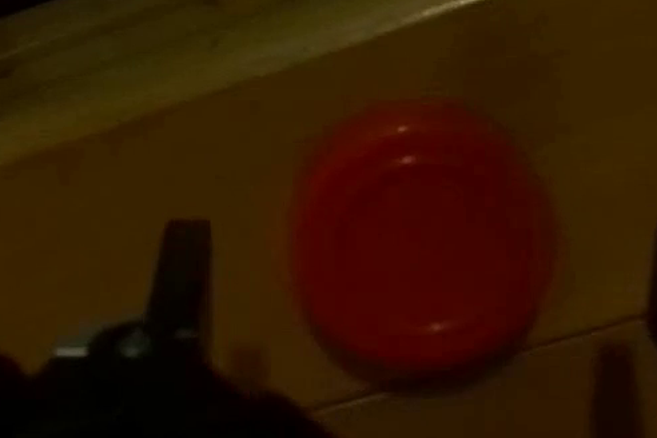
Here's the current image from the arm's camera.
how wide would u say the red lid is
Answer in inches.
About 2.2 in.
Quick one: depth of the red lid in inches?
About 8.0 in.
